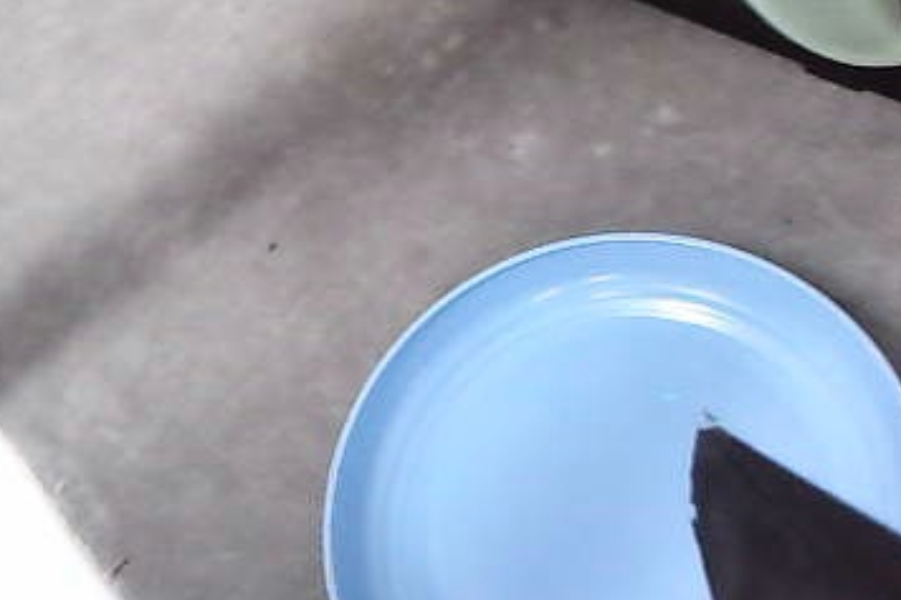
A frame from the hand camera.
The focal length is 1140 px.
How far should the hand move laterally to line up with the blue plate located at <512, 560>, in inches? right by 2.5 inches
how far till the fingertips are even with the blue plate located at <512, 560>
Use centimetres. 21.6 centimetres
